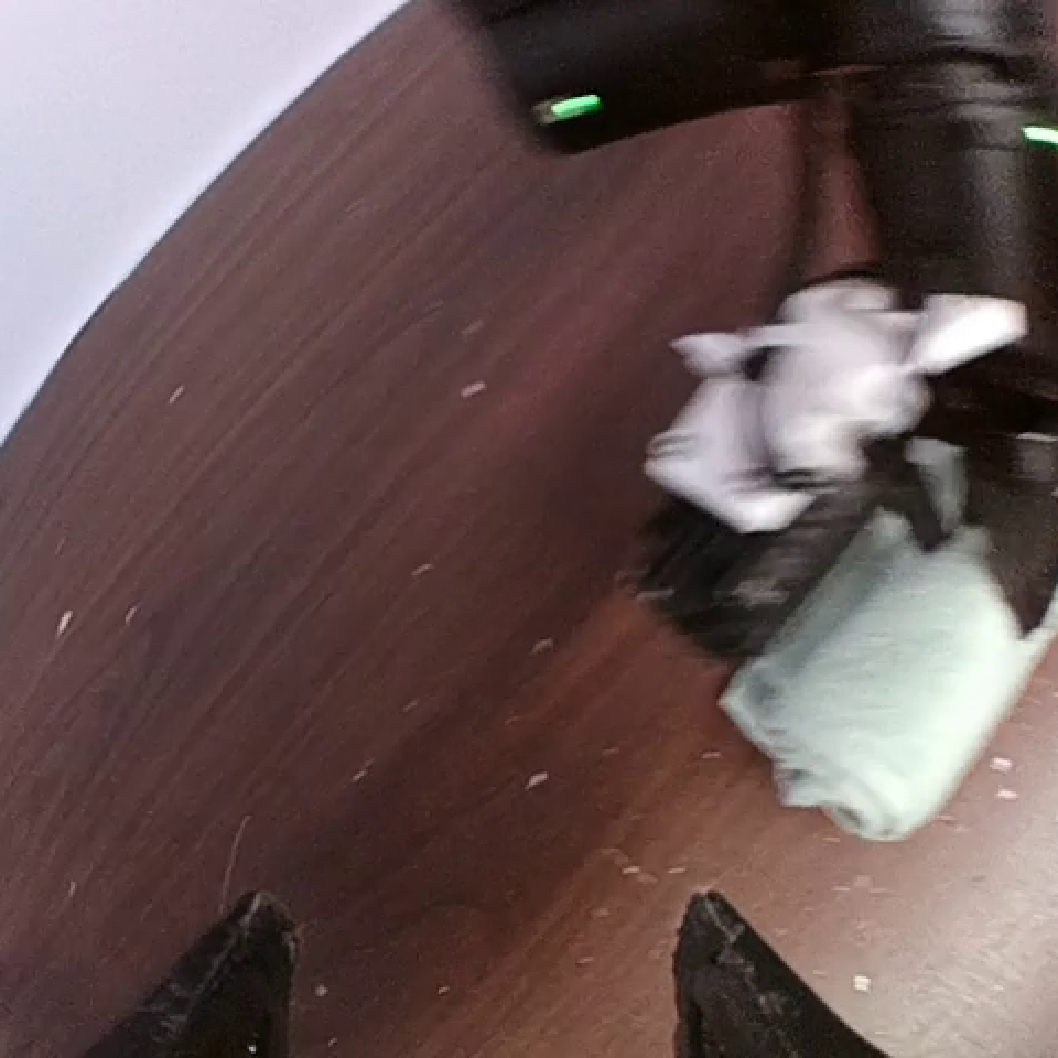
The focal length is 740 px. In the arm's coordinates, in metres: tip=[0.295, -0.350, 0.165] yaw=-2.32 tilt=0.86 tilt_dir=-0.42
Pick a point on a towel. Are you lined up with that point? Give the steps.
Towel: pixel (876, 699)
Where the gripper would land, going straight down: (639, 871)
Offset right in the picture ≈ 0.073 m
Offset up in the picture ≈ 0.042 m
Picture right, in the arm's axes = (cos(yaw), sin(yaw)) = (cos(-2.32), sin(-2.32)) = (-0.681, -0.732)
Picture up, in the arm's axes = (-sin(yaw), cos(yaw)) = (0.732, -0.681)
Move = offset right · picture right + offset up · picture up = 0.073 · (-0.681, -0.732) + 0.042 · (0.732, -0.681) = (-0.019, -0.082) m
Target = tip + move = (0.295, -0.350) + (-0.019, -0.082) = (0.276, -0.432) m
Length of the move = √((-0.019)² + (-0.082)²) = 0.084 m
Lined up (within 0.02 m)? 0.084 ≥ 0.02, so no
